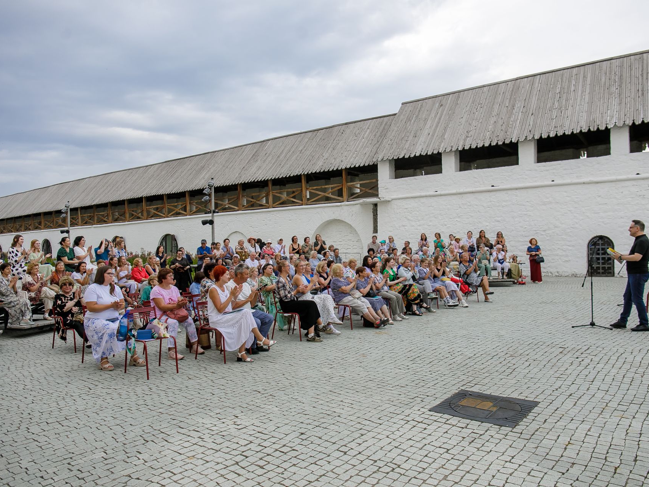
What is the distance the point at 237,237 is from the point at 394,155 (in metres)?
11.2

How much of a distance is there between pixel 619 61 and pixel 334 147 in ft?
42.3

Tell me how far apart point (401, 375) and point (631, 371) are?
9.00ft

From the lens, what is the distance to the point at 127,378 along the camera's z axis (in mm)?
5821

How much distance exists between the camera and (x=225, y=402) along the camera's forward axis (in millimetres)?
4798

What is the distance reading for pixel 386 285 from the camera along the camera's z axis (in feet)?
33.3

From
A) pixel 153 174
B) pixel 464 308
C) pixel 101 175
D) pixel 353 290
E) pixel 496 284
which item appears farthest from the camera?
pixel 101 175

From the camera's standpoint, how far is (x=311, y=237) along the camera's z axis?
23516 millimetres

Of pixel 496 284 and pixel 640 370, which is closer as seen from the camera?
pixel 640 370

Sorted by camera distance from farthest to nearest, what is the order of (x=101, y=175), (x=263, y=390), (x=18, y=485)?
(x=101, y=175)
(x=263, y=390)
(x=18, y=485)

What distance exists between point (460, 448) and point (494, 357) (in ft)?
9.52

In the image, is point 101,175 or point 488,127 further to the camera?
point 101,175

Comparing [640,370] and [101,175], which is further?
[101,175]

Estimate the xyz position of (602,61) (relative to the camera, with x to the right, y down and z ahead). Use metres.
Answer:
(11.07, -7.23, 17.78)

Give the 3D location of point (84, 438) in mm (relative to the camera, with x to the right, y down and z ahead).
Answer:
(-2099, 1699, 3987)

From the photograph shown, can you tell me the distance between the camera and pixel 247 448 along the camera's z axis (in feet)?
12.1

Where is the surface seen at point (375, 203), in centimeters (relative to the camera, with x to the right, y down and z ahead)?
(241, -189, 2146)

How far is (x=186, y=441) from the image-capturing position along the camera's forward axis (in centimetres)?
385

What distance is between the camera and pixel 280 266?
311 inches

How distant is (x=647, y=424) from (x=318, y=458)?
9.48ft

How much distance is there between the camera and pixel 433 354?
6500 mm

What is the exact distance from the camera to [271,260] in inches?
605

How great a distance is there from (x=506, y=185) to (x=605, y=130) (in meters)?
4.01
